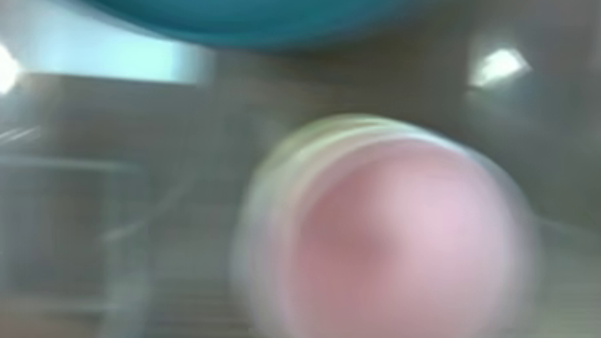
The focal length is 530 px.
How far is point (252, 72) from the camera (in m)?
0.252
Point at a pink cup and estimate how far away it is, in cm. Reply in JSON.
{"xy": [382, 259], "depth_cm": 14.8}
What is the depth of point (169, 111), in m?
0.250
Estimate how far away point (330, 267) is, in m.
0.147
